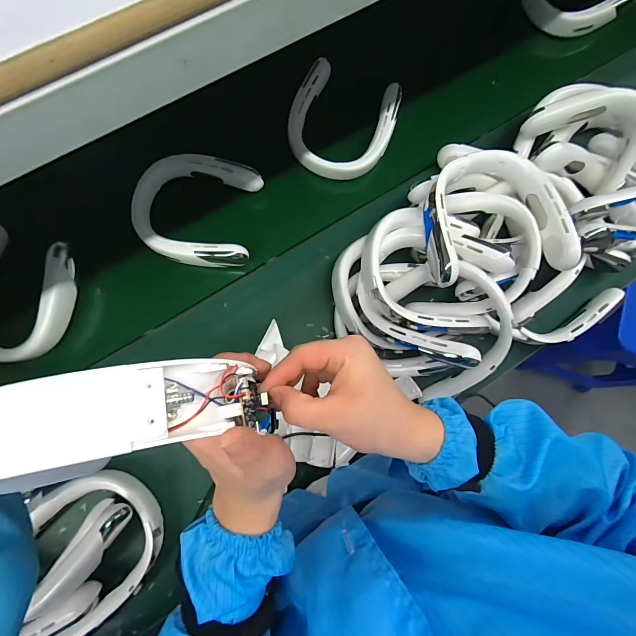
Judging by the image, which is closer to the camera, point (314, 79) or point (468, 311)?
point (468, 311)

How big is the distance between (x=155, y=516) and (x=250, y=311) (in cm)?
34.5

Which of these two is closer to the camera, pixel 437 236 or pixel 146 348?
pixel 437 236

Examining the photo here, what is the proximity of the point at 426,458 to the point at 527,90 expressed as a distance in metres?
0.94

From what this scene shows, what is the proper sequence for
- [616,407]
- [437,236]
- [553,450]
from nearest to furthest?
[553,450] < [437,236] < [616,407]

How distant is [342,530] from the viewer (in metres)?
0.30

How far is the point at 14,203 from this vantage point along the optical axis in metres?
0.61

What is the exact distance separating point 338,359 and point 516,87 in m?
0.88

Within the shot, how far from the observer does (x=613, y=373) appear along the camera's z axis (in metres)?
1.35

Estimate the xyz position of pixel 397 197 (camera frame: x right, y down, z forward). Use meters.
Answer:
(0.140, -0.211, 0.617)

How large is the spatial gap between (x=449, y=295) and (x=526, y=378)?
49.23 inches

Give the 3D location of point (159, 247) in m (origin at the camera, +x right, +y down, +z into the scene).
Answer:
(-0.265, -0.118, 0.594)

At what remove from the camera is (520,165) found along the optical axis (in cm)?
53.7

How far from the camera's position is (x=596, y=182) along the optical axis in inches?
24.94

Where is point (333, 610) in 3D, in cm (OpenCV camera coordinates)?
(1.0, 19.1, 23.1)

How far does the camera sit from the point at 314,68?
25.84 inches

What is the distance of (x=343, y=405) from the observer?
0.23 metres

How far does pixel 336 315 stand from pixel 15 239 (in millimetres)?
572

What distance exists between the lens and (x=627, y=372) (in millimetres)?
1303

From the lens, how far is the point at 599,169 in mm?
628

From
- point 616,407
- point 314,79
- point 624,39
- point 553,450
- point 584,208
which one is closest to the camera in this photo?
point 553,450

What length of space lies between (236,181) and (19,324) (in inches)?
18.43

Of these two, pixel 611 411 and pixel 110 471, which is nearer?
pixel 110 471
